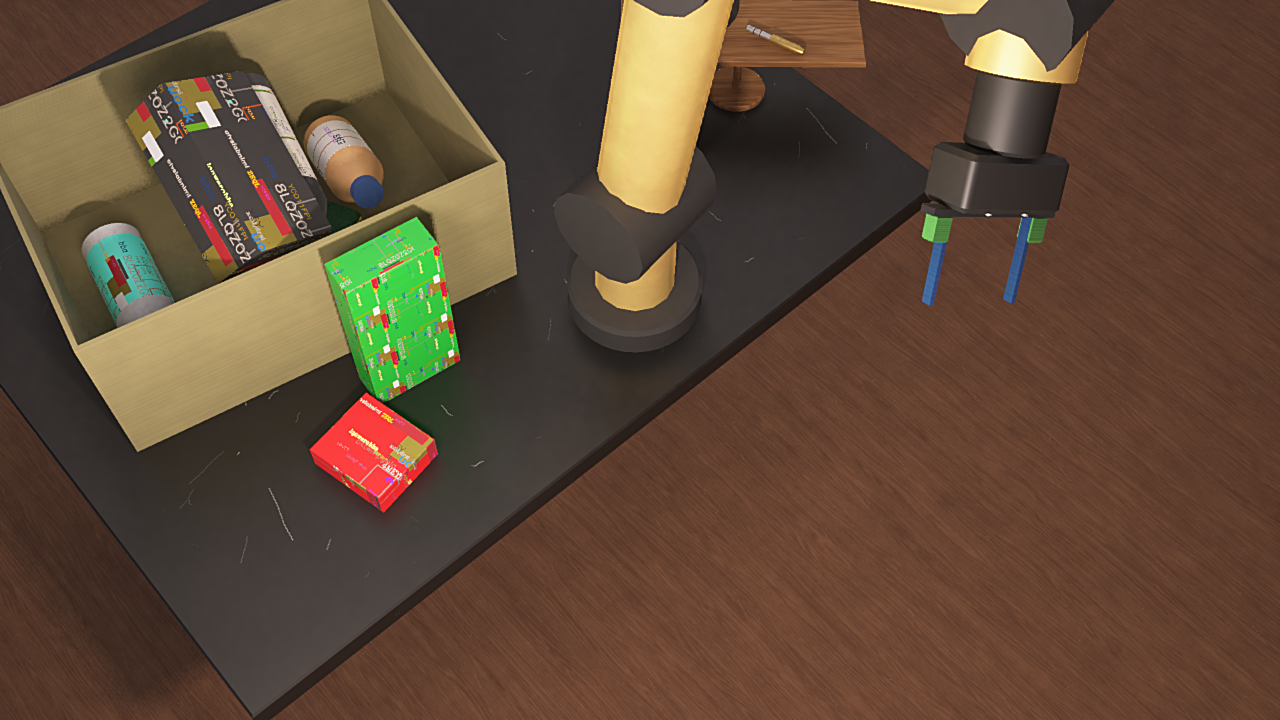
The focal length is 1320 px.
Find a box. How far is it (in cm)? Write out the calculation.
Location: (395, 309)
Edges: (344, 327), (447, 295)
Apparent span = √((447 − 344)² + (327 − 295)²) = 108 px
Physical span ≈ 9.7 cm
Distance = focal length × physical span ÷ apparent span = 1320 × 9.7 ÷ 108 = 118.6 cm
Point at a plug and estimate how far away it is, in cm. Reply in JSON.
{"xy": [777, 40], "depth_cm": 139.0}
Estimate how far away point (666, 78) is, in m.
0.992
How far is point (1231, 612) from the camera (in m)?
1.850
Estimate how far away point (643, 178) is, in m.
1.105
